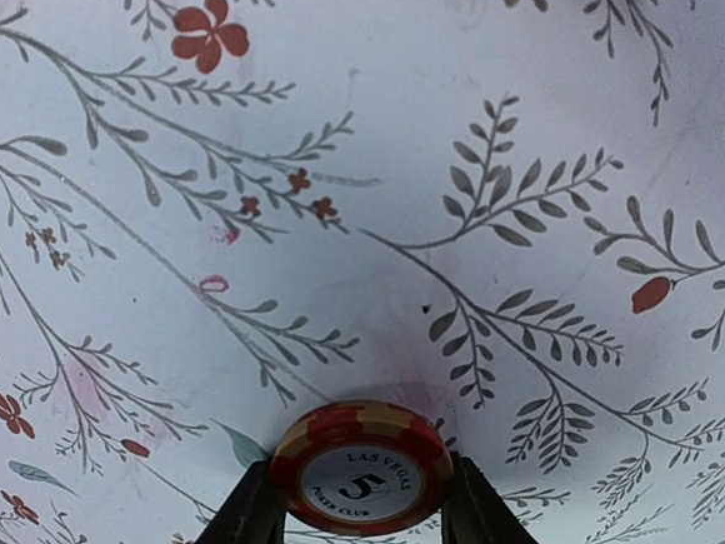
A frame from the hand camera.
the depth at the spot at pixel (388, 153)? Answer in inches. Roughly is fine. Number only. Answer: 3
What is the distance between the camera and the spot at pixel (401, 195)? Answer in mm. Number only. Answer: 73
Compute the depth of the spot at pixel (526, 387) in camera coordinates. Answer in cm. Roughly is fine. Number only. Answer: 9
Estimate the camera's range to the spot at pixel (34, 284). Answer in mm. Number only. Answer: 80
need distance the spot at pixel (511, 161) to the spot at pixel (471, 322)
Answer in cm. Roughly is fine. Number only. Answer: 3
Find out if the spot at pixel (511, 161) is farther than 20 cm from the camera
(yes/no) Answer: No.
